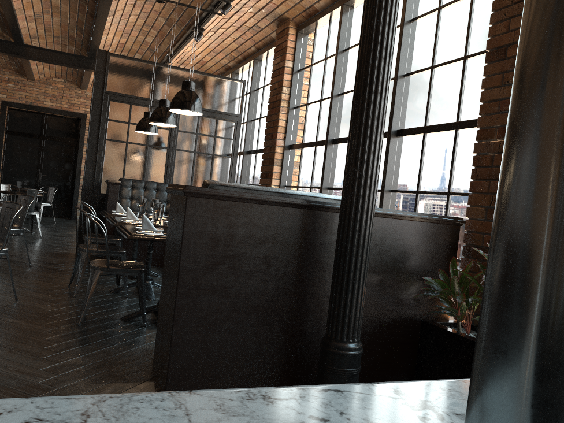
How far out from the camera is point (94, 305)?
461cm

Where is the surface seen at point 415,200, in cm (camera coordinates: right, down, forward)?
(115, -10, 444)

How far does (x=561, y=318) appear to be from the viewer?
250 mm

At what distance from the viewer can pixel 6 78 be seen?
12.9 meters

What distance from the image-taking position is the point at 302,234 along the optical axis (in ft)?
10.1

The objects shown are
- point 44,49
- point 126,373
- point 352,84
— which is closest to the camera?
point 126,373

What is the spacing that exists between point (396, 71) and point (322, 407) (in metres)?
4.54

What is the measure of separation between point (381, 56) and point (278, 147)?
4170mm

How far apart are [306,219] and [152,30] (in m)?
6.56

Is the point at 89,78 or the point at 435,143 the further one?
the point at 89,78

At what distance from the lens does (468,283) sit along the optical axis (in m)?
3.15

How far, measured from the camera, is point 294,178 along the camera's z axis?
679cm

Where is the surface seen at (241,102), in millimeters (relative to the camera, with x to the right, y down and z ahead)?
(-674, -1829, 8610)

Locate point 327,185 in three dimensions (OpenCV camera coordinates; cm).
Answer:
(53, -30, 589)

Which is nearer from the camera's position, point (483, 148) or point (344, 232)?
point (344, 232)

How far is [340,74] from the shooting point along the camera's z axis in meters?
5.86

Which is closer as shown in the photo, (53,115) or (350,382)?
(350,382)

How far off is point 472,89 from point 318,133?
8.39 feet

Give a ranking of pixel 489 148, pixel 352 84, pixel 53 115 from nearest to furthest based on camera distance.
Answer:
pixel 489 148 < pixel 352 84 < pixel 53 115

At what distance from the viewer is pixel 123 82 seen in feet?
25.8

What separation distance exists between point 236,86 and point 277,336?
6.25 metres

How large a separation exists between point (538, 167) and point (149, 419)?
420 mm

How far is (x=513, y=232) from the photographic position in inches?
10.6
